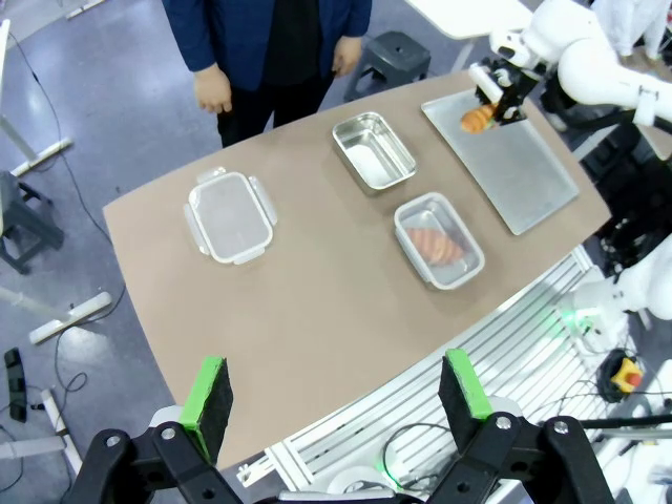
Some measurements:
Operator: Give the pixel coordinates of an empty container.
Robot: (376, 149)
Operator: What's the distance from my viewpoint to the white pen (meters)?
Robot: not found
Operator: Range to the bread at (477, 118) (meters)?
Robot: 0.70 m
